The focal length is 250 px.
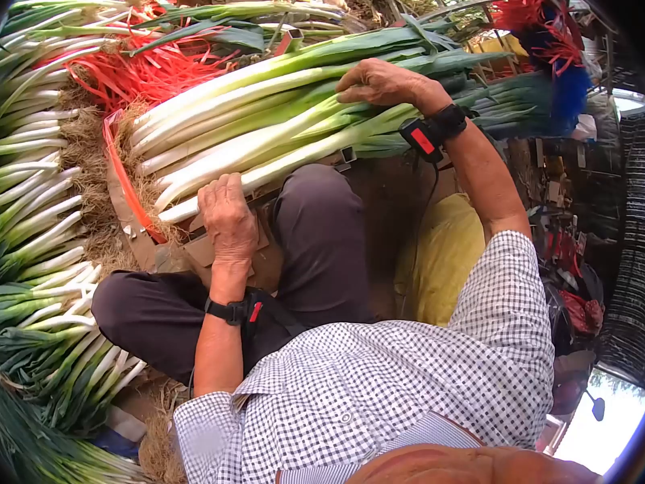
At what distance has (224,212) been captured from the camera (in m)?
0.34

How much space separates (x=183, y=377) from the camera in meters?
0.35

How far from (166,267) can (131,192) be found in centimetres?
37.7

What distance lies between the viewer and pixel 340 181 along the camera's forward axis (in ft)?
1.14

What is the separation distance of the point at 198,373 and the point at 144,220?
10.35 inches

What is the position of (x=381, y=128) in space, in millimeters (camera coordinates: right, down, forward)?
(108, -201, 399)

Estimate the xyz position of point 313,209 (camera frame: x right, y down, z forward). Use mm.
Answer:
(-12, -44, 334)

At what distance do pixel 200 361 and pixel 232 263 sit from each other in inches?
6.89

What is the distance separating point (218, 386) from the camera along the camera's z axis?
32.3 centimetres

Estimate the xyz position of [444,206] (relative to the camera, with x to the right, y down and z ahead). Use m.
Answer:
(0.549, -0.156, 1.002)

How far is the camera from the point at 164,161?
14.34 inches

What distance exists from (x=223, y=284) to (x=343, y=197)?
219 mm

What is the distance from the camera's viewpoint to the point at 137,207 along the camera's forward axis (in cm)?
31.9

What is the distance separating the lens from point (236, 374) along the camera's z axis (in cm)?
34.1

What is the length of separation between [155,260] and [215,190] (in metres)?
0.46

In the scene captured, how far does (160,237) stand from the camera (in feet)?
1.11

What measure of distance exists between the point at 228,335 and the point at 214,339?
2.5cm

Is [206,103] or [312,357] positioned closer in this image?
[312,357]

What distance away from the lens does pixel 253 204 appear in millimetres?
739
